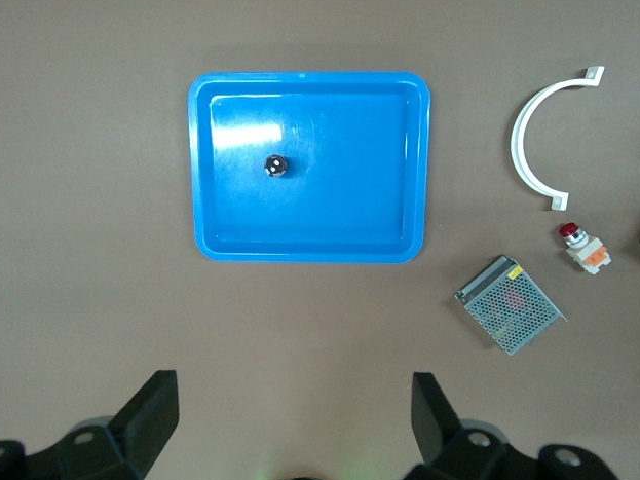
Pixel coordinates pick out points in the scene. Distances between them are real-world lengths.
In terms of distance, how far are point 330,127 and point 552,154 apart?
324mm

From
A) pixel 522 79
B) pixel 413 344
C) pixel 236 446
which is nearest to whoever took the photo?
pixel 522 79

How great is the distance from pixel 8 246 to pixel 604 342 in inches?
37.70

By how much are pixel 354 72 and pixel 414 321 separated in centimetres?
38.4

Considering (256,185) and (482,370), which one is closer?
(256,185)

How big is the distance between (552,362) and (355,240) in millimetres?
376

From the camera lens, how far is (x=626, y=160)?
573 millimetres

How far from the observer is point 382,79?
0.535 metres

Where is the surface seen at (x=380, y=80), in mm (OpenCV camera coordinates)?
(82, -214, 535)

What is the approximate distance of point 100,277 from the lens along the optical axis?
63.0cm

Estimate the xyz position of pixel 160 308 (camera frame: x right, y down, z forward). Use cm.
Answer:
(-25.6, 11.1, 63.7)

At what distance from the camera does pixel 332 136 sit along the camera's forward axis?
0.580m

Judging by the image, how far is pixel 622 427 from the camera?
65.2 cm

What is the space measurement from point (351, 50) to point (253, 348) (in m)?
0.476

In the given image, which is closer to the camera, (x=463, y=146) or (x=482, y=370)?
(x=463, y=146)

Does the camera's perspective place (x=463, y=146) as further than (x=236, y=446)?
No

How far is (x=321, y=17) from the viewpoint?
21.70 inches

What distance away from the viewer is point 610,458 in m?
0.664

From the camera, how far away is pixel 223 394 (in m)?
0.662

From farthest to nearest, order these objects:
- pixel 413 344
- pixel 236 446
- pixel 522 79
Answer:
pixel 236 446, pixel 413 344, pixel 522 79

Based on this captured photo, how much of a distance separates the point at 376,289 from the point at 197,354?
31.0 centimetres

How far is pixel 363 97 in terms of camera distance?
569 millimetres

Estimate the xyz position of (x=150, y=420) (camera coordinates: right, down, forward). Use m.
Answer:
(-0.055, 0.058, 0.127)
